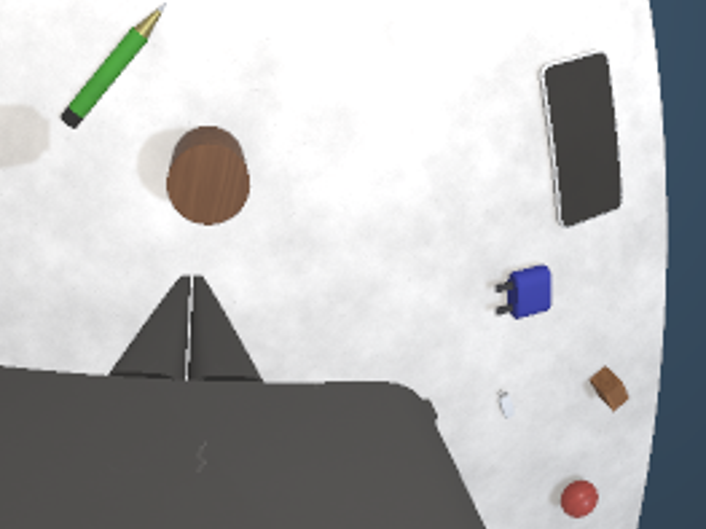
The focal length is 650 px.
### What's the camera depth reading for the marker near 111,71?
0.411m.

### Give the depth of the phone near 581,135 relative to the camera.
0.519m.

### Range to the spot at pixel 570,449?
0.669m.

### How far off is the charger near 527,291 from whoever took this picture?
0.545m.

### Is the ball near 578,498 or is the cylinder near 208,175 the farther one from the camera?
The ball.

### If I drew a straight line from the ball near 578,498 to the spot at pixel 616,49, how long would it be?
0.455m.

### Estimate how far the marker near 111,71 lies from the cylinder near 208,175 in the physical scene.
0.107m.

